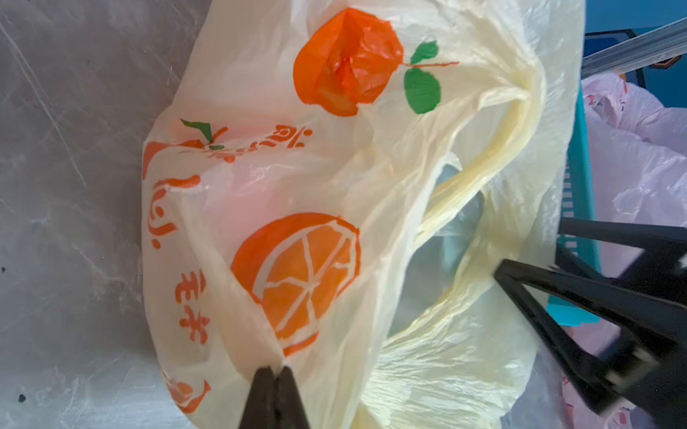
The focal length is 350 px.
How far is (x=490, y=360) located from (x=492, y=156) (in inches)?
5.51

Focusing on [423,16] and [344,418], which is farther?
[423,16]

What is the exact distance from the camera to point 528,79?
18.0 cm

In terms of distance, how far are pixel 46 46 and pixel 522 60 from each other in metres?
0.280

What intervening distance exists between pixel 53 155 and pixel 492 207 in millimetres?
299

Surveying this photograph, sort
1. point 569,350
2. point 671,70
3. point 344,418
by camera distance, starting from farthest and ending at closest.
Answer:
point 671,70 → point 569,350 → point 344,418

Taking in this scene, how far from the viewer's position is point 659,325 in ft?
0.679

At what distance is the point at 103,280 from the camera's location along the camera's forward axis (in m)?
0.209

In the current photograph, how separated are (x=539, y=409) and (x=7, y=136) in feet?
2.117

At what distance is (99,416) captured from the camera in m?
0.202

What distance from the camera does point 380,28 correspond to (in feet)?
0.496

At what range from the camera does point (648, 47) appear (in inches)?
31.38

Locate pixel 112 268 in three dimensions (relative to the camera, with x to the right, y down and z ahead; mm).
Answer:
(-154, 34, 212)

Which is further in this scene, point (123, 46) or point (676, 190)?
point (676, 190)

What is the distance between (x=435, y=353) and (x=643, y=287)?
133mm

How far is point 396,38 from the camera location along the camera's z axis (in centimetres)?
15.4

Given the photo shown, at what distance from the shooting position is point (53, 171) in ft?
0.633

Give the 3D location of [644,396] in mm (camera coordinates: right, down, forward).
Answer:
(146, 84, 215)

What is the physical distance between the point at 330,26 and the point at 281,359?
12.5cm

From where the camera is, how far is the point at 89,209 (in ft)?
0.674

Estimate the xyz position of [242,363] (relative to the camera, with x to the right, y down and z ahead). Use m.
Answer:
(-0.029, 0.039, 0.098)

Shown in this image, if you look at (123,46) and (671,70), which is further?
(671,70)

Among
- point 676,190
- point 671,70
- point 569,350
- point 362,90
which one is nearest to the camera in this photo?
point 362,90
